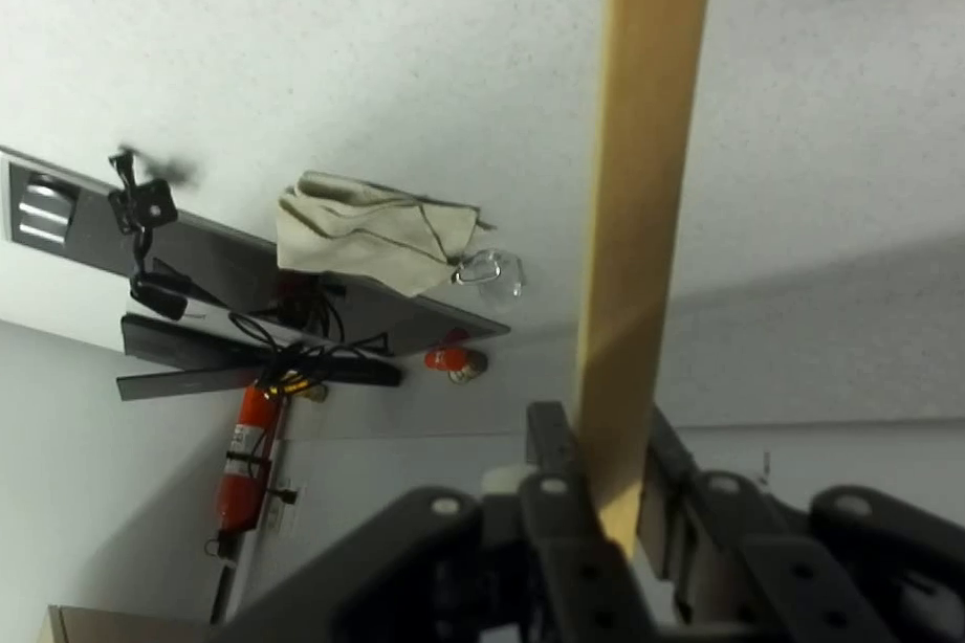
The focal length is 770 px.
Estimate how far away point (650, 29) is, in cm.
11.4
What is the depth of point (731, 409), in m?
0.61
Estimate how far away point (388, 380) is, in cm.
119.1
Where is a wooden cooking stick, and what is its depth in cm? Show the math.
Position in the image: (633, 271)
Endpoints: (586, 256), (671, 266)
Apparent span = √((671 − 586)² + (266 − 256)²) = 86 px
Real span ≈ 1.5 cm
Distance from the camera = focal length × real span ÷ apparent span = 770 × 1.5 ÷ 86 = 13.4 cm
